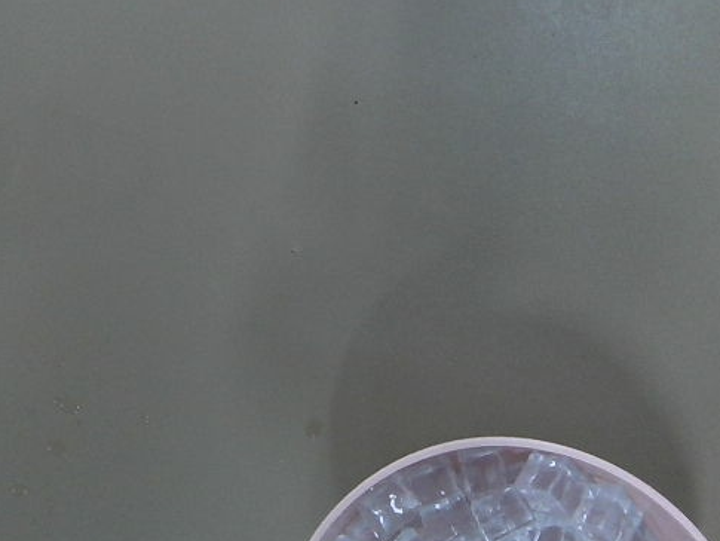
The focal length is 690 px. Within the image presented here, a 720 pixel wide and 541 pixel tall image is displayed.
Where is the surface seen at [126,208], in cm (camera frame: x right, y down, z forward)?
(-14.5, -3.8, 42.4)

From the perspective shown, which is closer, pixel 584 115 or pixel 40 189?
pixel 584 115

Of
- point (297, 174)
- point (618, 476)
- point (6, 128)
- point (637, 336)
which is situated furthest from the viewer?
point (6, 128)

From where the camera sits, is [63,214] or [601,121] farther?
[63,214]

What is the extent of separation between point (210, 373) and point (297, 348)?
56mm

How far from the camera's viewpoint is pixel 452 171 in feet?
1.302

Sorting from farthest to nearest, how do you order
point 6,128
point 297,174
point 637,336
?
1. point 6,128
2. point 297,174
3. point 637,336

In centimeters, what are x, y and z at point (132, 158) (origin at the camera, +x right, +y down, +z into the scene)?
(-14.2, -7.0, 42.4)

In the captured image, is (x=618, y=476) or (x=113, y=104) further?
(x=113, y=104)

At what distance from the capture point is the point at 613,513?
318 mm

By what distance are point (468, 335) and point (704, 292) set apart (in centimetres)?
12.9

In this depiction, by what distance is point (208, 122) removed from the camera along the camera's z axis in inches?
16.47

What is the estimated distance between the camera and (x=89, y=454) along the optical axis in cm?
42.2

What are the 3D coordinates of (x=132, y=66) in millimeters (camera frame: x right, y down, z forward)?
(-143, -129, 426)

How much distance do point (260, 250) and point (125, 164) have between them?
0.338ft

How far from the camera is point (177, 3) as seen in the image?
0.424 m

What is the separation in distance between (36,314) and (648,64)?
1.295 feet

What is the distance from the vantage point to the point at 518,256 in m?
0.390

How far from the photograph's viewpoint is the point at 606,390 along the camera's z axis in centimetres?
38.1

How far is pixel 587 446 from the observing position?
15.00 inches

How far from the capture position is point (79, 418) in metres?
0.424

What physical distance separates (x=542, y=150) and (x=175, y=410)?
10.42 inches

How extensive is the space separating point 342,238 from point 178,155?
115 millimetres
